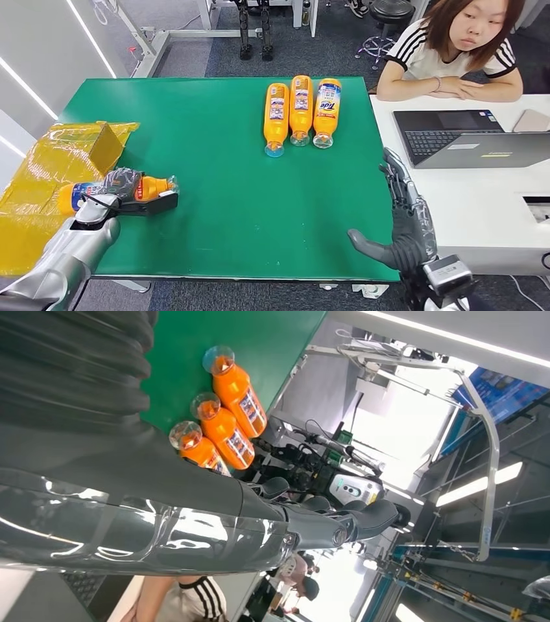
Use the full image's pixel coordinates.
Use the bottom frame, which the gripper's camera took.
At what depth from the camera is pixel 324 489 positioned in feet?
6.249
